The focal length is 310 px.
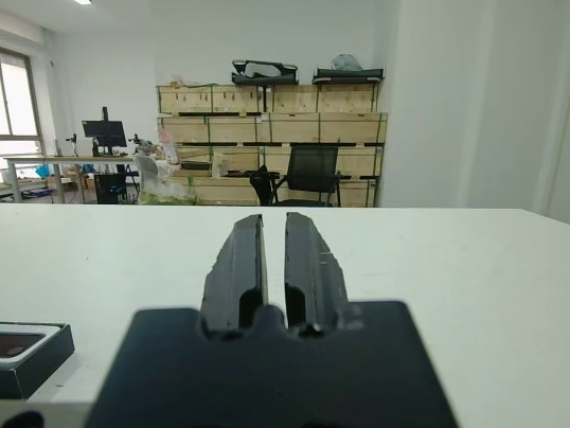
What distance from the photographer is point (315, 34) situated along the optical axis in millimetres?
2967

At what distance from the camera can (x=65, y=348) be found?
196 mm

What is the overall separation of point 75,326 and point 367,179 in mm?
2709

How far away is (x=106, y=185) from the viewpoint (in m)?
3.765

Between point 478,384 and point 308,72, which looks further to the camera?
point 308,72

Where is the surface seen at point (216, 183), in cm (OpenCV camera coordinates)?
(-63.1, -27.7, 290.9)

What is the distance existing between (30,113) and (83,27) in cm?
152.8

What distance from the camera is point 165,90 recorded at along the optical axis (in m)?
3.096

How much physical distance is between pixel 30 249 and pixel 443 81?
2697 mm

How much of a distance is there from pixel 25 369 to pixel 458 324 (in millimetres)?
293

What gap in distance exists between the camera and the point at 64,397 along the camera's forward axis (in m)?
0.165

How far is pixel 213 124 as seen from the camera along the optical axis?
3078 mm

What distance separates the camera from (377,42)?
287.4 cm

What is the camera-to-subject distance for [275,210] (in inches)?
27.56

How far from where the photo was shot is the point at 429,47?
238.3 centimetres

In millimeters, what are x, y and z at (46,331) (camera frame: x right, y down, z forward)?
(-153, 75, 192)

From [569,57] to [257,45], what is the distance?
2409 mm

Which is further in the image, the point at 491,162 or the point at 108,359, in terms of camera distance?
the point at 491,162

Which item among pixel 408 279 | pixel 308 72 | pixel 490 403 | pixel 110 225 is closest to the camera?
pixel 490 403

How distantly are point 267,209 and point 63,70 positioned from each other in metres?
5.114

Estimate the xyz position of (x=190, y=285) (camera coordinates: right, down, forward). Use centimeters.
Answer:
(-9.6, 7.3, 31.2)

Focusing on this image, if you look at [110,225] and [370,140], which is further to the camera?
[370,140]

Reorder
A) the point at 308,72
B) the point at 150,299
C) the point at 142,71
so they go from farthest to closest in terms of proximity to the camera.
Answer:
the point at 142,71, the point at 308,72, the point at 150,299
